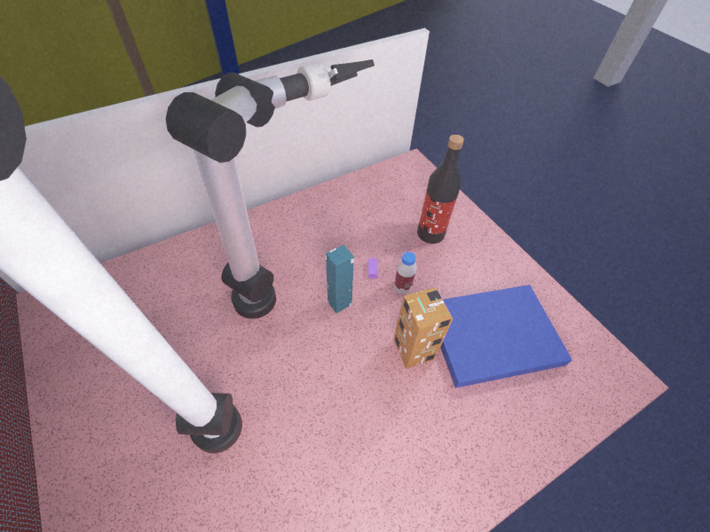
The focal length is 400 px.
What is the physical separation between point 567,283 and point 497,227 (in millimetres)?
1313

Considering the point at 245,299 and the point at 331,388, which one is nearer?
the point at 331,388

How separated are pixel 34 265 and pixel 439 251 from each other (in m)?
0.89

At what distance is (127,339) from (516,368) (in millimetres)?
724

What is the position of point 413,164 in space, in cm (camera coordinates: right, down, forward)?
(18.3, -31.9, 126.9)

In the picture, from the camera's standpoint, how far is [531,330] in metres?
0.89

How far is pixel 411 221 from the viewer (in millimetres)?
1122

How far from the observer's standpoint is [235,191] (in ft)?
2.17

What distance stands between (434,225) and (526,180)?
6.403ft

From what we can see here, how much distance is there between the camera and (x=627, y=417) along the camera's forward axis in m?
0.81

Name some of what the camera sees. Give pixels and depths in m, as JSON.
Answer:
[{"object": "bottle", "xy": [406, 273], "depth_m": 0.911}, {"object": "box", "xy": [422, 326], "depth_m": 0.719}]

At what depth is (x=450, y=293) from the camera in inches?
38.67

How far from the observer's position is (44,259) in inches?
11.59

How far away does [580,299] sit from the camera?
211.6 cm

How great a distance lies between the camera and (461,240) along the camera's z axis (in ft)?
3.56

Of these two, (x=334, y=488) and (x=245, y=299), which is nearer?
(x=334, y=488)

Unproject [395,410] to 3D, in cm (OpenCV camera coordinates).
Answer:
(8.1, 28.9, 80.9)

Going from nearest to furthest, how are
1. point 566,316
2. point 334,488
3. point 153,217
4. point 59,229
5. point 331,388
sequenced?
point 59,229 < point 334,488 < point 331,388 < point 566,316 < point 153,217
